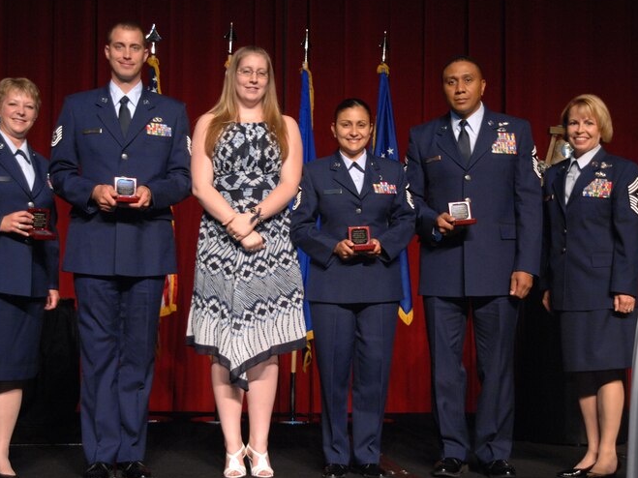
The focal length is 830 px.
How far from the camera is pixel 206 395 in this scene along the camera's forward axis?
19.6 feet

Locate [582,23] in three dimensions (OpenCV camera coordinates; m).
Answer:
(1.99, -1.63, 6.31)

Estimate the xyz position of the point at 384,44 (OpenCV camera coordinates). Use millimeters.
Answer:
(420, -1240, 5298)

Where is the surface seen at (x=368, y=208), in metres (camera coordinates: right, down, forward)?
(0.21, -0.13, 3.56)

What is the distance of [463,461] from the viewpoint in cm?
357

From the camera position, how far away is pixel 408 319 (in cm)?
481

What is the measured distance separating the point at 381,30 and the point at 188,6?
1.45 m

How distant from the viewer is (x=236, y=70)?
348cm

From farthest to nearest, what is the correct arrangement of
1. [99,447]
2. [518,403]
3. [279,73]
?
[279,73]
[518,403]
[99,447]

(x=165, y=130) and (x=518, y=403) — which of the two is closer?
(x=165, y=130)

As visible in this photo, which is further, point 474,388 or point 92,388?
point 474,388

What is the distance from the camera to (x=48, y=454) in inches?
155

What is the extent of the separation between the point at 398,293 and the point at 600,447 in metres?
1.11

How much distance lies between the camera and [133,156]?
10.9ft

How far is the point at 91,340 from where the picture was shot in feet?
10.8

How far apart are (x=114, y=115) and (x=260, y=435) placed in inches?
57.0

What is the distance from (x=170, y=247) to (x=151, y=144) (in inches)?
16.9

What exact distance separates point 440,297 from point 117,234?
141 centimetres

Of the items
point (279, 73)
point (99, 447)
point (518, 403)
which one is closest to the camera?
point (99, 447)

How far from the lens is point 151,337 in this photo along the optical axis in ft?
11.0

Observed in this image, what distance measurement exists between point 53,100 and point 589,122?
3933mm

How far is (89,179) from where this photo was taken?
130 inches

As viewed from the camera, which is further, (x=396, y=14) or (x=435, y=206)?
(x=396, y=14)
